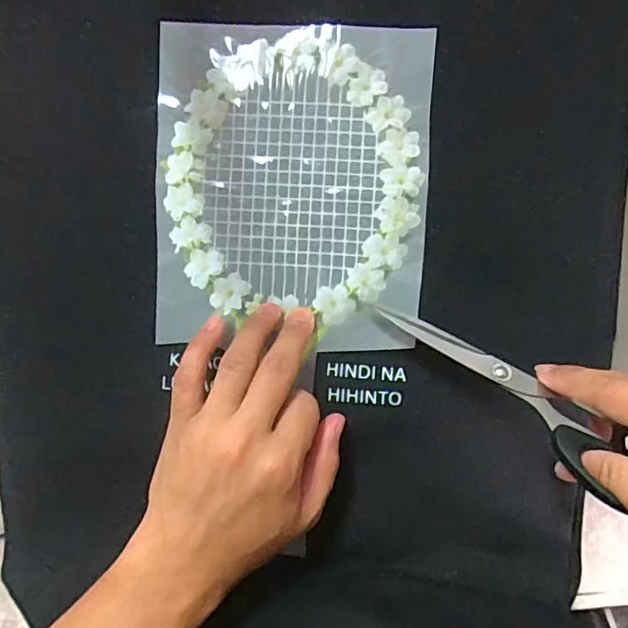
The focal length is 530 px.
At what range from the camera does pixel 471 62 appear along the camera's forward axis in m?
0.313

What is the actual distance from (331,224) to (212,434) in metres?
0.143

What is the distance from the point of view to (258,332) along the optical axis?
0.309 meters

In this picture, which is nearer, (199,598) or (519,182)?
(199,598)

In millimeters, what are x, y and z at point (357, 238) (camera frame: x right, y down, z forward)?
(27, -46, 326)

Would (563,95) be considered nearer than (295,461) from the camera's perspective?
No

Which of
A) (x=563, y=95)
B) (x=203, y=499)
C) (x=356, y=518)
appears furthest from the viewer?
(x=356, y=518)

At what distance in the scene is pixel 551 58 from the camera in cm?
30.8

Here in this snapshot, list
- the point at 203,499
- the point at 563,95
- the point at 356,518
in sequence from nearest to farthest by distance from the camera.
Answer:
the point at 203,499, the point at 563,95, the point at 356,518

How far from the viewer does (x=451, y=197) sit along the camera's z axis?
323mm

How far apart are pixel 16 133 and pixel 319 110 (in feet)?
0.647

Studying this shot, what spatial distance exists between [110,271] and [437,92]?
9.87 inches

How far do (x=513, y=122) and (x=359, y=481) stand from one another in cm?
24.6

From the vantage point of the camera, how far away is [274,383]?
28.6cm

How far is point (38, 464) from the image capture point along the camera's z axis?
0.360m

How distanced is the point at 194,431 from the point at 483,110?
0.822 feet

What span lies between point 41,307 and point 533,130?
1.099 feet

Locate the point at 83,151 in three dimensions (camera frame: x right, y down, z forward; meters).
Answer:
(-0.159, -0.112, 0.363)

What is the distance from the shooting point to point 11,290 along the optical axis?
1.139ft

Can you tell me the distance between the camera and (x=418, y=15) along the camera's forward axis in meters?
0.313

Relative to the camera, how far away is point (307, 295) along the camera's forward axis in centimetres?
33.1

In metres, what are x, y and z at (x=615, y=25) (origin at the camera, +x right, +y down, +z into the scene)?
(0.174, -0.166, 0.304)
